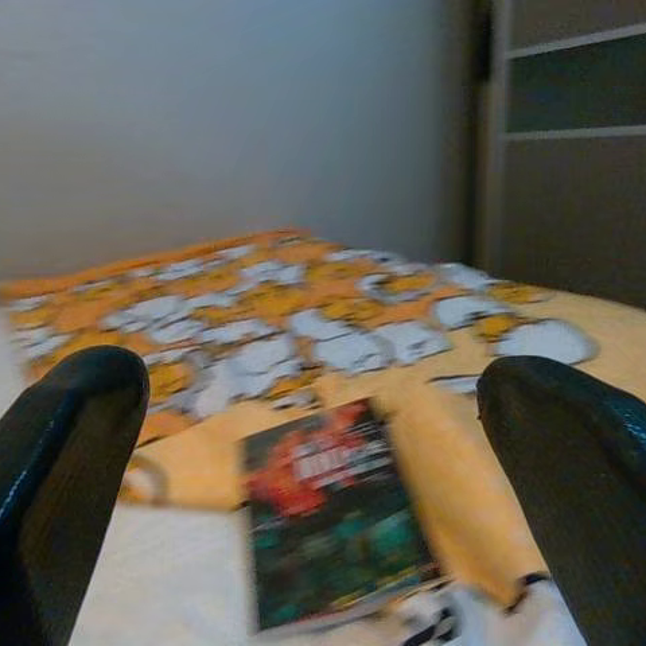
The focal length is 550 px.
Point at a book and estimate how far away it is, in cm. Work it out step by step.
Position in the image: (338, 541)
Endpoints: (250, 544), (405, 492)
Apparent span = sqrt((405 - 250)^2 + (544 - 492)^2) = 163 px
Real span: about 12.8 cm
Distance = focal length * real span / apparent span = 550 * 12.8 / 163 = 43.2 cm
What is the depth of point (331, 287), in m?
0.981
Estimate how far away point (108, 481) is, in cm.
8.7
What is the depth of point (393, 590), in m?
0.366
